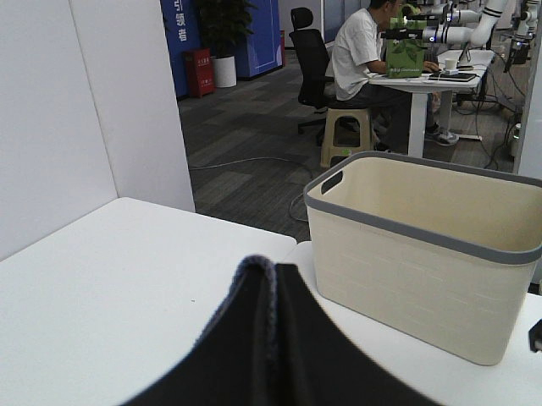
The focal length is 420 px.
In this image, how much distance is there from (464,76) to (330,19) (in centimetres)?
460.8

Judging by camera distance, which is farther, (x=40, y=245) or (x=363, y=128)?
(x=363, y=128)

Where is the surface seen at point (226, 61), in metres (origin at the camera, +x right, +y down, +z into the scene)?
(-0.599, -1.711, 5.817)

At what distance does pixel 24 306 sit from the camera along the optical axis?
80.6cm

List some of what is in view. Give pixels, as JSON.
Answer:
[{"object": "towel", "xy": [271, 339]}]

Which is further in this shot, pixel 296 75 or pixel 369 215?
pixel 296 75

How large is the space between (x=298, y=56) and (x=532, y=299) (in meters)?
3.06

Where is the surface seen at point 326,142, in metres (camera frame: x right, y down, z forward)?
(0.425, -0.313, 3.123)

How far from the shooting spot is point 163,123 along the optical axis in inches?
55.92

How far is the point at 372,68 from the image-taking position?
2758 mm

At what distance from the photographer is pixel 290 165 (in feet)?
10.70

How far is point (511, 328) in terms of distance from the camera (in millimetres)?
570

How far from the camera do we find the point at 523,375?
1.911ft

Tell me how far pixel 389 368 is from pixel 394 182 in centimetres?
36.6

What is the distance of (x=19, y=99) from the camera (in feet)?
3.10

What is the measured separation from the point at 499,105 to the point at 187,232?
402.7 cm

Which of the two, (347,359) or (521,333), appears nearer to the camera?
(347,359)

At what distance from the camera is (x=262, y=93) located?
5427 millimetres
